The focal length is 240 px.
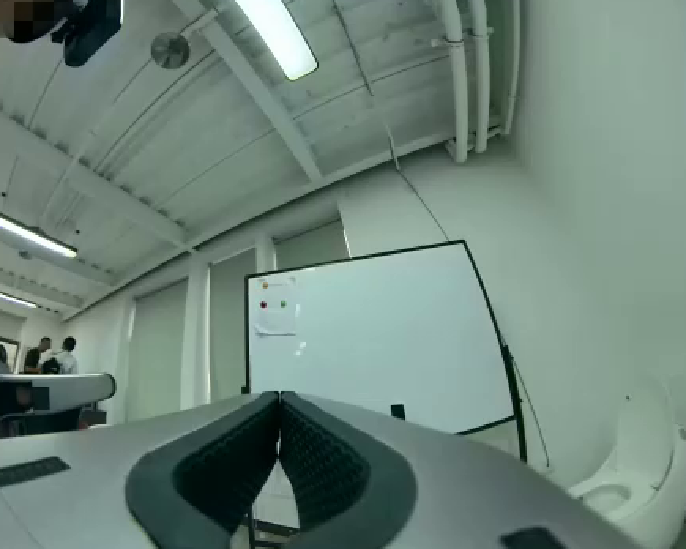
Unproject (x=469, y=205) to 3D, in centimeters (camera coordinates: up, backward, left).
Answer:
(50.6, -176.4, -97.2)

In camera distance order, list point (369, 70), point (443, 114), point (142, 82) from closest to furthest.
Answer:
point (142, 82) < point (369, 70) < point (443, 114)

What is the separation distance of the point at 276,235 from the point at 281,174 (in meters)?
0.644

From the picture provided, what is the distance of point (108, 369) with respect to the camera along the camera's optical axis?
7.550 feet

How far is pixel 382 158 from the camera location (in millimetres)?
1978

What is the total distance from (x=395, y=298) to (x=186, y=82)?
1.887 meters

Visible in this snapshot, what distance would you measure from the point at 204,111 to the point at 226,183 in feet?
2.519

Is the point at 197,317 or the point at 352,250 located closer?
the point at 352,250

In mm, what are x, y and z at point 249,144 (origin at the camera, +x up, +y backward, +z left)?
(1100, -1724, 727)

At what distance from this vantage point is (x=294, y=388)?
995 mm

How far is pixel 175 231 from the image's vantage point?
2233 millimetres

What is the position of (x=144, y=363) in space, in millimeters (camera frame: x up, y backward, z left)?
(-1279, -2413, 2650)

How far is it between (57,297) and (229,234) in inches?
164.67

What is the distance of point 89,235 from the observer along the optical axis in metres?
1.877

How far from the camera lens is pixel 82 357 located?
2.529 meters

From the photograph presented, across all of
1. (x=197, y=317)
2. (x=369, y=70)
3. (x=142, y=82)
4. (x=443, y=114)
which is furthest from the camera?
(x=197, y=317)

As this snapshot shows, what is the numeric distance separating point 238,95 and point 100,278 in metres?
3.600

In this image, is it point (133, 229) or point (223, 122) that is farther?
point (133, 229)

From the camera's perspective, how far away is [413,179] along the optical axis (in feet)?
6.575

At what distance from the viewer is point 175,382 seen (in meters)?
2.198

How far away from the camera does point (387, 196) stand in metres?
2.011

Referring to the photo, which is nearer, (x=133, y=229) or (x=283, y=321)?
(x=283, y=321)

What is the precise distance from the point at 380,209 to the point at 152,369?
3.332m
